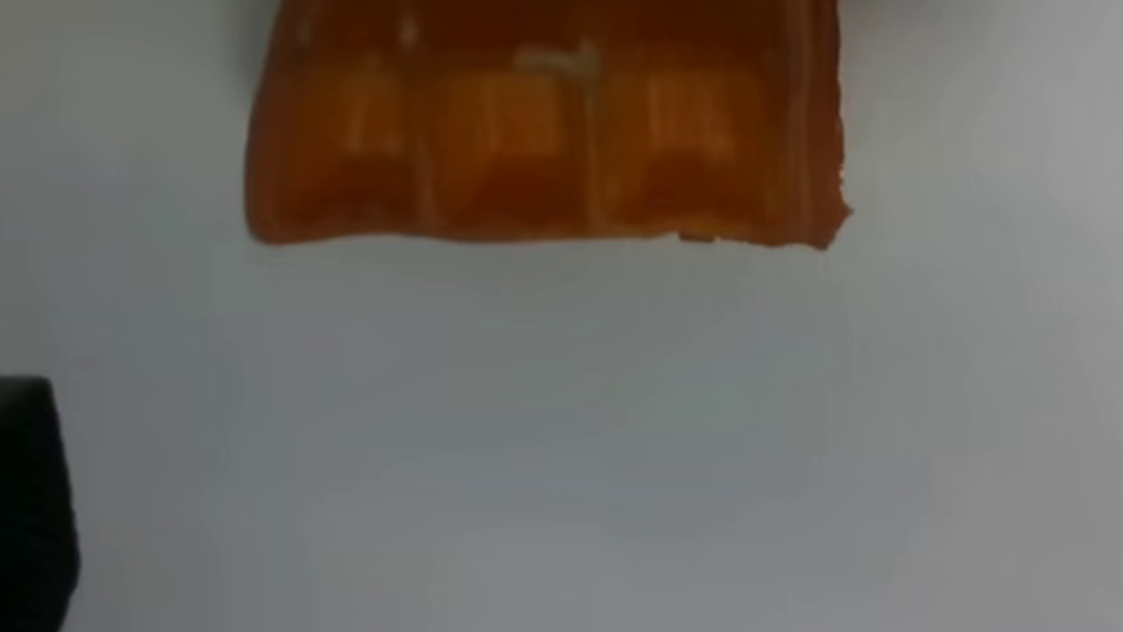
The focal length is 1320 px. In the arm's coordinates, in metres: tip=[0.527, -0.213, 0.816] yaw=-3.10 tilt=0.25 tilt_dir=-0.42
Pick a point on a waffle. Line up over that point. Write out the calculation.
Waffle: at (556, 23)
Where the gripper would land: (731, 241)
Error right in the image ≈ -0.023 m
Error up in the image ≈ 0.030 m
Image right, in the arm's axes = (cos(yaw), sin(yaw)) = (cos(-3.10), sin(-3.10)) = (-0.999, -0.042)
Image up, in the arm's axes = (-sin(yaw), cos(yaw)) = (0.042, -0.999)
Move = error right * image right + error up * image up = -0.023 * (-0.999, -0.042) + 0.030 * (0.042, -0.999) = (0.024, -0.029) m
Goal = tip + move = (0.527, -0.213) + (0.024, -0.029) = (0.551, -0.242) m
Length of the move = sqrt(0.024^2 + (-0.029)^2) = 0.038 m
Lined up before the move (within 0.02 m)? 0.038 >= 0.02, so no
